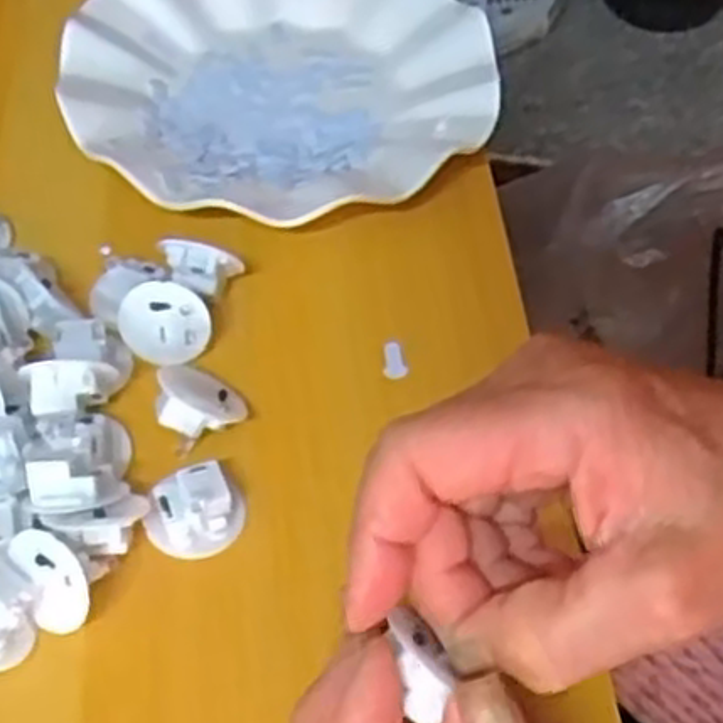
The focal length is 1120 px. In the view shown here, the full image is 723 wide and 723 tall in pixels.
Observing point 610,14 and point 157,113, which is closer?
point 157,113

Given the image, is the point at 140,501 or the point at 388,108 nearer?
the point at 140,501

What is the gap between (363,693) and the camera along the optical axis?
262 mm

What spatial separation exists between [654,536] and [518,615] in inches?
1.46

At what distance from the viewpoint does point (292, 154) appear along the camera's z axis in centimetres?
47.4

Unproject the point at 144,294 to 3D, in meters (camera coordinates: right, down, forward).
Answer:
(-0.077, -0.024, 0.400)

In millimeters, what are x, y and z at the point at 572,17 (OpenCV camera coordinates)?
(252, -411, 1332)

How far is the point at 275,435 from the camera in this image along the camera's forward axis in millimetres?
399

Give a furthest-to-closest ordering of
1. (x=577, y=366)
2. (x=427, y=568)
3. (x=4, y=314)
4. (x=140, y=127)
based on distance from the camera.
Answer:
(x=140, y=127)
(x=4, y=314)
(x=427, y=568)
(x=577, y=366)

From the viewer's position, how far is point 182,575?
0.360 meters

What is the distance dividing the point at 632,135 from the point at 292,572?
981mm

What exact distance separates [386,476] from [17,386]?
178 millimetres

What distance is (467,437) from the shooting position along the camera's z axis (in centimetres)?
25.6

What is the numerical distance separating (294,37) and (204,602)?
0.285 m

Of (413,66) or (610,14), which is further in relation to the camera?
(610,14)

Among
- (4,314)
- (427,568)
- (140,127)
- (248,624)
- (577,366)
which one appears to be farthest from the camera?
(140,127)

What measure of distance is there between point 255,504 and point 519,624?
14.0cm

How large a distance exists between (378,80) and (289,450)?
0.197 metres

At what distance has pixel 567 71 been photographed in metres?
1.299

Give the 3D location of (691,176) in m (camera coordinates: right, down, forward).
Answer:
(0.225, -0.126, 0.754)

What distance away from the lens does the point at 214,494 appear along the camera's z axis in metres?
0.364

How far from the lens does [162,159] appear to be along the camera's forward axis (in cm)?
45.9

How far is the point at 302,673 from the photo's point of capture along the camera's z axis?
1.157 ft
